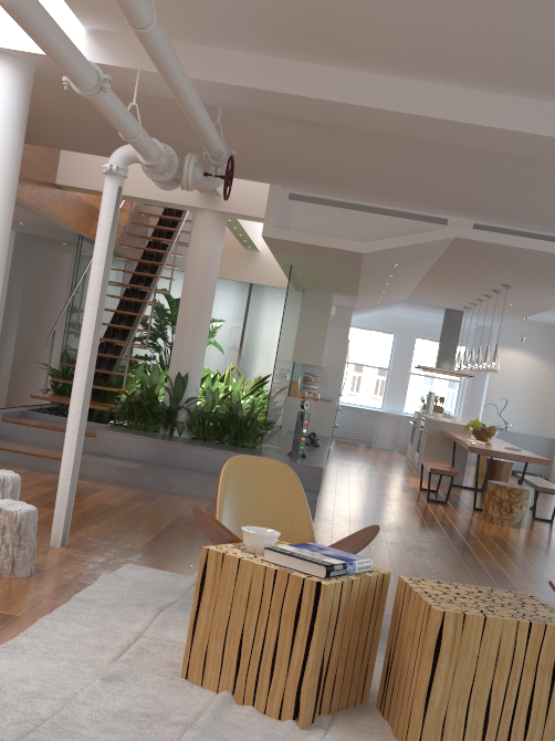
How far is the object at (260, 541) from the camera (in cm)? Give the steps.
Endpoints: (243, 536), (280, 536)
Real span ≈ 14.2 cm
Span in the image = 280 - 243 = 37 px
Focal length ≈ 980 px
Depth = focal length * real span / span in the image = 980 * 14.2 / 37 = 376.1 cm
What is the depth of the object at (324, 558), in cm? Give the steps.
Endpoints: (266, 546), (364, 572)
Real span ≈ 37.9 cm
Span in the image = sqrt((364 - 266)^2 + (572 - 546)^2) = 101 px
Depth = focal length * real span / span in the image = 980 * 37.9 / 101 = 367.7 cm
